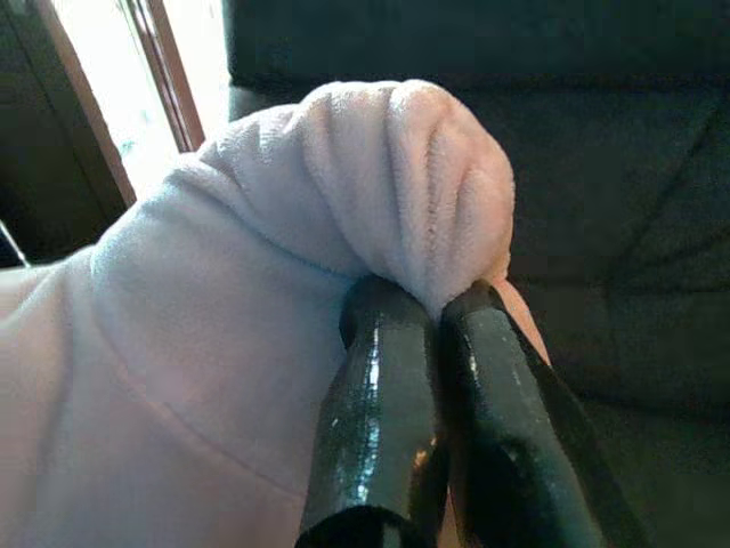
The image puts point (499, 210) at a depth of 85 mm.
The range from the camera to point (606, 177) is 427 mm.
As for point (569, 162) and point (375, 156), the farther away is point (569, 162).
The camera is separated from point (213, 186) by 104 mm.
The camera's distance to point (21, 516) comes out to 92 mm.
